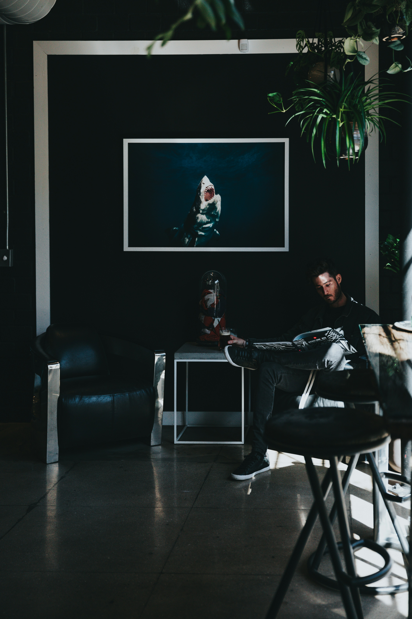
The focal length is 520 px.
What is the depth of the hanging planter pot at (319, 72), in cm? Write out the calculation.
Endpoints: (307, 74), (339, 71)
True span ~ 17.3 cm
Span in the image = sqrt((339 - 307)**2 + (74 - 71)**2) = 32 px
Distance from the camera = focal length * true span / span in the image = 520 * 17.3 / 32 = 281.1 cm
